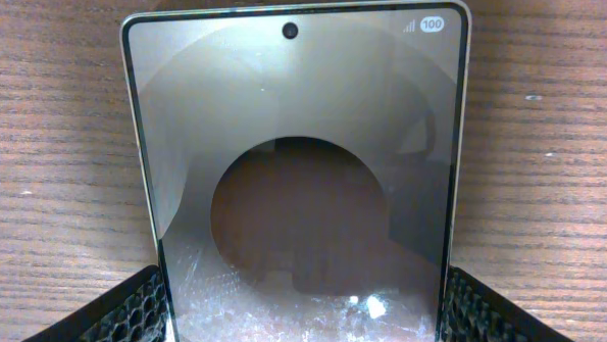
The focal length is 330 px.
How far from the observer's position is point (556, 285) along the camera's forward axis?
104mm

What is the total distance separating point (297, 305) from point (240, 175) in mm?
42

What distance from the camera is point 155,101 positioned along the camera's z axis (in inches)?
3.30

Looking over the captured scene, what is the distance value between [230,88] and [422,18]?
50 millimetres

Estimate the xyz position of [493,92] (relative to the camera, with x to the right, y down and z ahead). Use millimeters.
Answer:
(52, -21, 89)

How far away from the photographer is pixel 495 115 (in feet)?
0.297

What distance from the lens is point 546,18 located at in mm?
84

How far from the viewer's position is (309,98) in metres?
0.083

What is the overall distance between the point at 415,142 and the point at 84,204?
3.76 inches

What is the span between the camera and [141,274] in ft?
0.282

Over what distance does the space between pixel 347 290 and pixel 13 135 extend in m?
0.103

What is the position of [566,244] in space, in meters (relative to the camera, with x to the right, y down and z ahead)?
(0.081, 0.023, 0.101)

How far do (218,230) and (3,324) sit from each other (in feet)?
0.267

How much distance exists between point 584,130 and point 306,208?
0.266 ft

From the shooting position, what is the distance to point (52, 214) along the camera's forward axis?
0.318 ft

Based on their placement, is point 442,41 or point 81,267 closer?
point 442,41

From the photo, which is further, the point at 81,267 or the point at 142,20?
the point at 81,267

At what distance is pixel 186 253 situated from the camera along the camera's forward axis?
94 millimetres

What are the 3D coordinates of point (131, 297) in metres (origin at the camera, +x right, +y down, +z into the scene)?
(-0.041, 0.030, 0.079)

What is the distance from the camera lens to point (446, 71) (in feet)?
0.273
